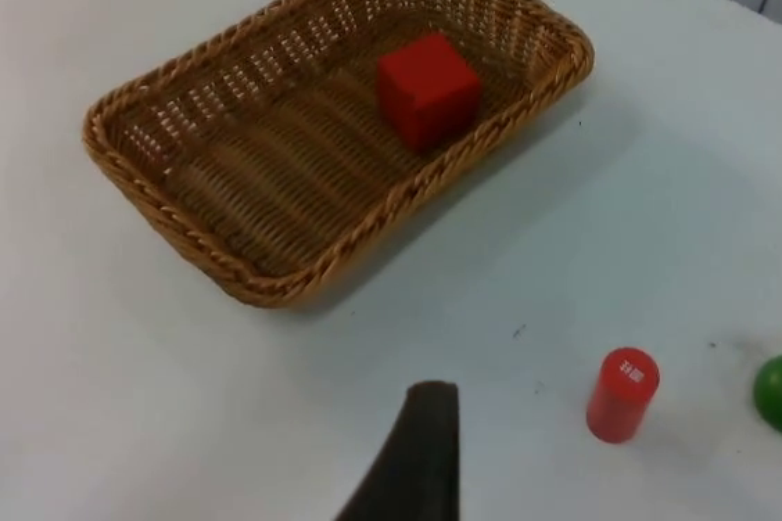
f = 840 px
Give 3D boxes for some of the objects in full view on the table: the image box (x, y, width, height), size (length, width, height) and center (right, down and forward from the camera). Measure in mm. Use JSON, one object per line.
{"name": "red cylinder", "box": [586, 348, 74, 95], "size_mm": [29, 27, 60], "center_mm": [118, 73, 438]}

